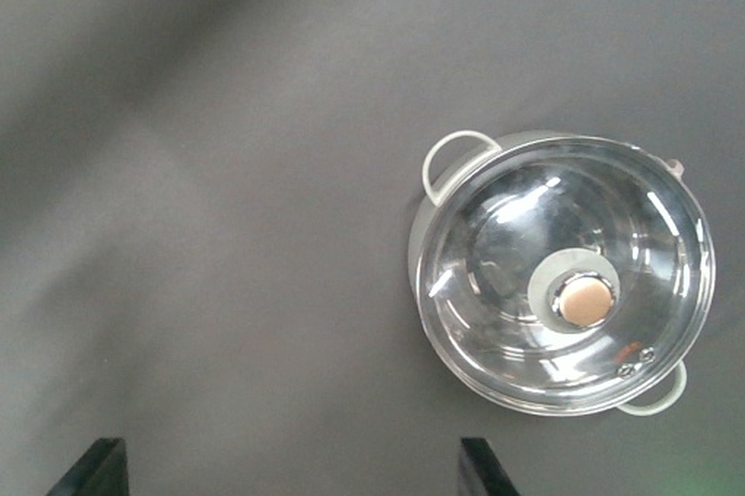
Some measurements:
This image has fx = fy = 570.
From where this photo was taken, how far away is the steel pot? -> It's 41.2 centimetres away.
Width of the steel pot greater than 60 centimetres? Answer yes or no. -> no
